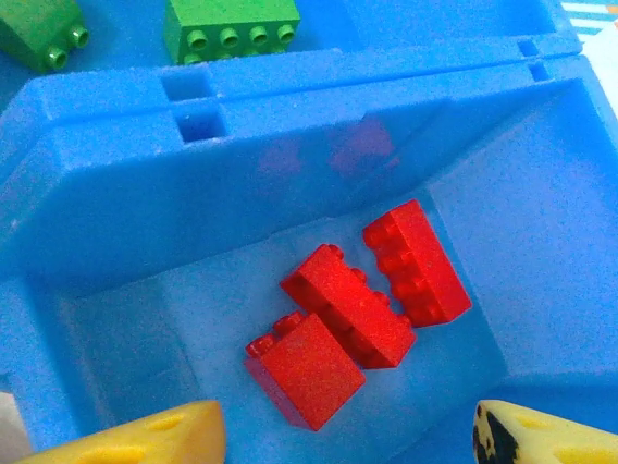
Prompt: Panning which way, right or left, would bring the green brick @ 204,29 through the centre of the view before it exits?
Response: left

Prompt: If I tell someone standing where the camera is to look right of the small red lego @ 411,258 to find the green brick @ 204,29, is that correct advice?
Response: no

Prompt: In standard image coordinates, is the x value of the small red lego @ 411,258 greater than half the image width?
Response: yes

